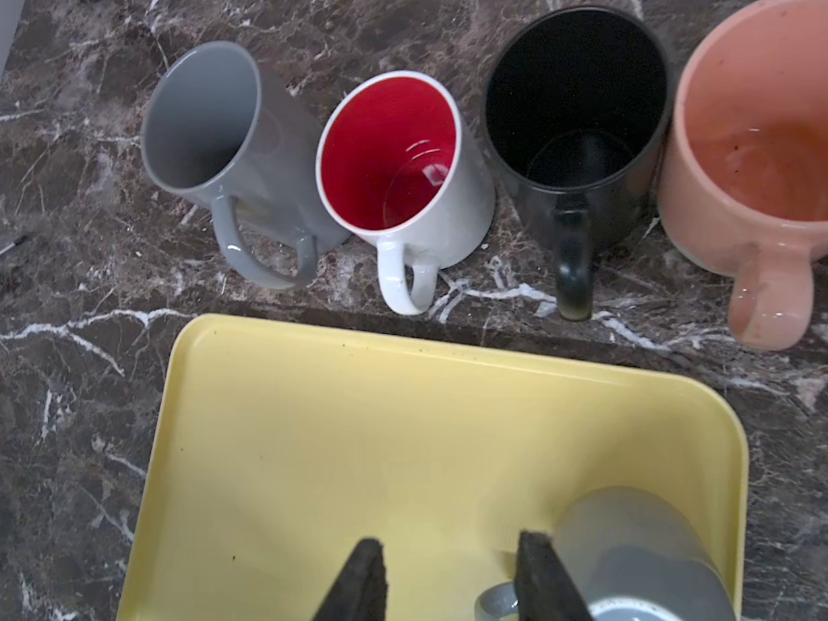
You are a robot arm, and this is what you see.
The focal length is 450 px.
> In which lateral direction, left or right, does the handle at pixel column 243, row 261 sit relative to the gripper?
left
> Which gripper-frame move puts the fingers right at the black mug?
7.1 centimeters to the right, 7.0 centimeters up and 20.5 centimeters forward from the fingertips.
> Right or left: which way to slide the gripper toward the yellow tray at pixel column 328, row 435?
The answer is left.
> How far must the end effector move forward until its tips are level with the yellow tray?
Approximately 17.3 centimeters.
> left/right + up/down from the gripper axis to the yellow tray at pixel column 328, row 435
The alignment correction needed for the yellow tray at pixel column 328, row 435 in the gripper frame is 8.0 centimeters to the left and 12.5 centimeters down.
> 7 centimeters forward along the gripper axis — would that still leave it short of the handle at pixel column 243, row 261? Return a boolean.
true
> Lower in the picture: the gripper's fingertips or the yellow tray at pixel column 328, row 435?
The gripper's fingertips are lower in the picture.
